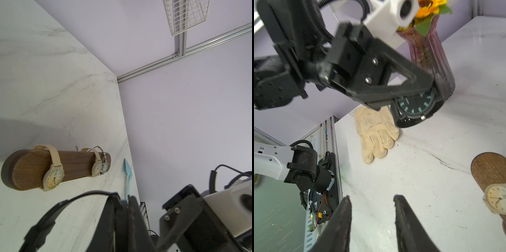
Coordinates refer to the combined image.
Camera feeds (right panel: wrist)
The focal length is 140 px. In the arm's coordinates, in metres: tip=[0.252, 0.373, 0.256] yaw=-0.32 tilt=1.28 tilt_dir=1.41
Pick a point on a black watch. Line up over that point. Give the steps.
Black watch: at (415, 105)
Where the gripper would land: (435, 246)
Offset right in the picture ≈ 0.044 m, after correcting for the viewing angle (in raw pixels, the point is left of the landing spot)
Offset up in the picture ≈ 0.087 m
Picture right, in the arm's axes = (cos(yaw), sin(yaw)) = (cos(-0.32), sin(-0.32)) = (0.949, -0.315)
Picture up, in the arm's axes = (-sin(yaw), cos(yaw)) = (0.315, 0.949)
Move = offset right × picture right + offset up × picture up = 0.044 × (0.949, -0.315) + 0.087 × (0.315, 0.949) = (0.069, 0.069) m
New position = tip + move = (0.252, 0.373) + (0.069, 0.069) = (0.321, 0.442) m
Distance to move = √(0.069² + 0.069²) = 0.098 m
Lined up before moving (within 0.02 m)? 0.098 ≥ 0.02, so no
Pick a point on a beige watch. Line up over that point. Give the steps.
Beige watch: at (502, 199)
Where the gripper would land: (435, 246)
Offset right in the picture ≈ 0.103 m
Offset up in the picture ≈ 0.028 m
Picture right, in the arm's axes = (cos(yaw), sin(yaw)) = (cos(-0.32), sin(-0.32)) = (0.949, -0.315)
Picture up, in the arm's axes = (-sin(yaw), cos(yaw)) = (0.315, 0.949)
Move = offset right × picture right + offset up × picture up = 0.103 × (0.949, -0.315) + 0.028 × (0.315, 0.949) = (0.107, -0.006) m
New position = tip + move = (0.252, 0.373) + (0.107, -0.006) = (0.359, 0.367) m
Distance to move = √(0.107² + (-0.006)²) = 0.107 m
Lined up before moving (within 0.02 m)? 0.107 ≥ 0.02, so no
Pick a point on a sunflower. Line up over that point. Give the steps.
Sunflower: at (426, 10)
Where the gripper would land: (435, 246)
Offset right in the picture ≈ 0.108 m, after correcting for the viewing angle (in raw pixels, the point is left of the landing spot)
Offset up in the picture ≈ 0.265 m
Picture right, in the arm's axes = (cos(yaw), sin(yaw)) = (cos(-0.32), sin(-0.32)) = (0.949, -0.315)
Picture up, in the arm's axes = (-sin(yaw), cos(yaw)) = (0.315, 0.949)
Move = offset right × picture right + offset up × picture up = 0.108 × (0.949, -0.315) + 0.265 × (0.315, 0.949) = (0.186, 0.217) m
New position = tip + move = (0.252, 0.373) + (0.186, 0.217) = (0.438, 0.590) m
Distance to move = √(0.186² + 0.217²) = 0.286 m
Lined up before moving (within 0.02 m)? 0.286 ≥ 0.02, so no
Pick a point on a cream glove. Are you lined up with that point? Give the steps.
Cream glove: at (375, 133)
Where the gripper would land: (435, 246)
Offset right in the picture ≈ -0.104 m
Offset up in the picture ≈ 0.268 m
Picture right, in the arm's axes = (cos(yaw), sin(yaw)) = (cos(-0.32), sin(-0.32)) = (0.949, -0.315)
Picture up, in the arm's axes = (-sin(yaw), cos(yaw)) = (0.315, 0.949)
Move = offset right × picture right + offset up × picture up = -0.104 × (0.949, -0.315) + 0.268 × (0.315, 0.949) = (-0.014, 0.287) m
New position = tip + move = (0.252, 0.373) + (-0.014, 0.287) = (0.238, 0.660) m
Distance to move = √((-0.014)² + 0.287²) = 0.287 m
Lined up (within 0.02 m)? 0.287 ≥ 0.02, so no
